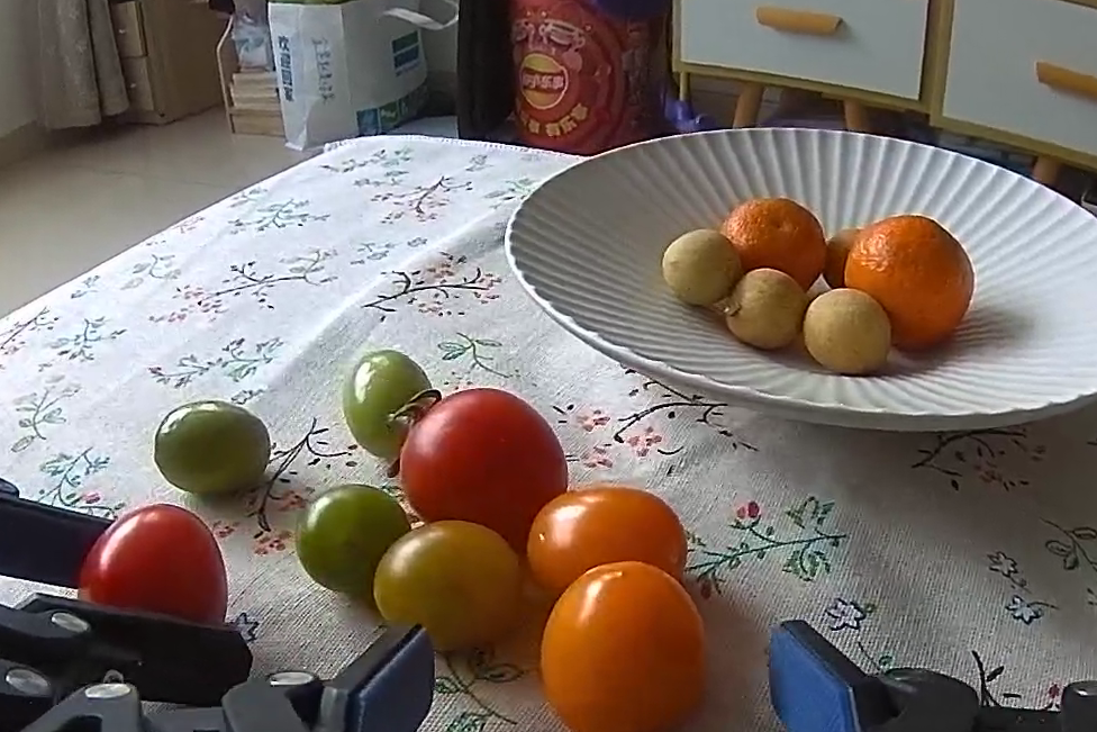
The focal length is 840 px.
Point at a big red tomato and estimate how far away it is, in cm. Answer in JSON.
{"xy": [160, 560], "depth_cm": 15.1}
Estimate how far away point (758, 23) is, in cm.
102.0
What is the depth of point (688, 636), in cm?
14.3
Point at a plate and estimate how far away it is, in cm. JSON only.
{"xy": [1066, 316], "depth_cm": 22.4}
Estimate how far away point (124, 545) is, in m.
0.150
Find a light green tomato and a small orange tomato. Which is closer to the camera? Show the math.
Light green tomato: at (379, 387), depth ~ 21.7 cm
Small orange tomato: at (585, 530), depth ~ 16.7 cm
Compare the depths: 16.7 < 21.7
Closer to the camera: small orange tomato
